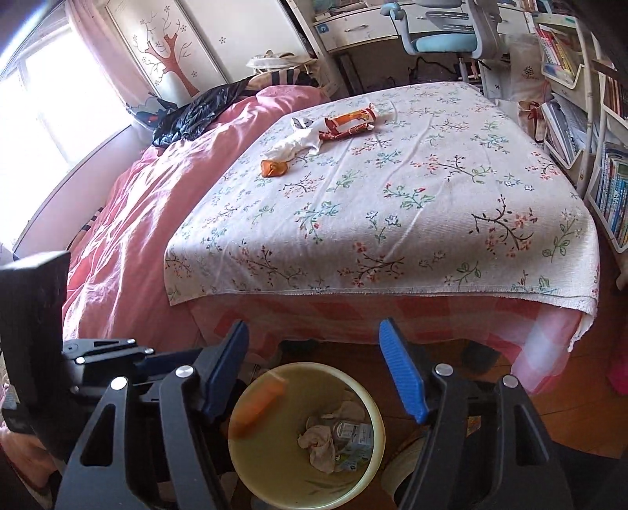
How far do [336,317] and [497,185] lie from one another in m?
0.25

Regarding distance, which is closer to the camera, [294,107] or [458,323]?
[458,323]

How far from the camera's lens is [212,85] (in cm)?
118.3

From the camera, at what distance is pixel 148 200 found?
392 mm

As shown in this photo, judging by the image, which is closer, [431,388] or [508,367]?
[431,388]

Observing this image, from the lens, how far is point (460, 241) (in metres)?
0.15

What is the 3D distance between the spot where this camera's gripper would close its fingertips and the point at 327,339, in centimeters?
32.0

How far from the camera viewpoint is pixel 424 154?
0.21m

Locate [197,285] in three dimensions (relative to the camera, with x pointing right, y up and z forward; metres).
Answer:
(-0.169, -0.031, 0.323)

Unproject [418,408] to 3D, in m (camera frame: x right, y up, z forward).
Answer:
(0.033, -0.046, 0.062)

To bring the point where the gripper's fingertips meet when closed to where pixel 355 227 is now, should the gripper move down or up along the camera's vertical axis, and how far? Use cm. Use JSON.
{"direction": "up", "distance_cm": 6.5}

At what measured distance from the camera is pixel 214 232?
0.880 feet

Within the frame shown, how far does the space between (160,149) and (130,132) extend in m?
0.49

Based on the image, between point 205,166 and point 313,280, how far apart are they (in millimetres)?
370

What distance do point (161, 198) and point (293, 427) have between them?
502 millimetres

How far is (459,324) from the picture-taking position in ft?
0.84

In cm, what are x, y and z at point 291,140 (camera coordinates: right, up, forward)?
(-3.5, 19.0, 33.6)

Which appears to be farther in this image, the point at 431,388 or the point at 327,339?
the point at 327,339

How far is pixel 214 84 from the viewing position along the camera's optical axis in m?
1.18

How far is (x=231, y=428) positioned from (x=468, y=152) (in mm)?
449

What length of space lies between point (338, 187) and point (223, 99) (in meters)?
0.92

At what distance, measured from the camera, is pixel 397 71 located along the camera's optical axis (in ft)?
4.06

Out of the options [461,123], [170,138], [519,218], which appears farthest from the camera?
[170,138]

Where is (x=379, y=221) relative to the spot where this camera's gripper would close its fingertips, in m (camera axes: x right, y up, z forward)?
(0.048, 0.068, 0.044)

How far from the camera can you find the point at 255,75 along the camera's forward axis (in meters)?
0.79

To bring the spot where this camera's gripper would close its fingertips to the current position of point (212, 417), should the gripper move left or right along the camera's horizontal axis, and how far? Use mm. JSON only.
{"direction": "left", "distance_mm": 33}

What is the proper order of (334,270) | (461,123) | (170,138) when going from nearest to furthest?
(334,270)
(461,123)
(170,138)
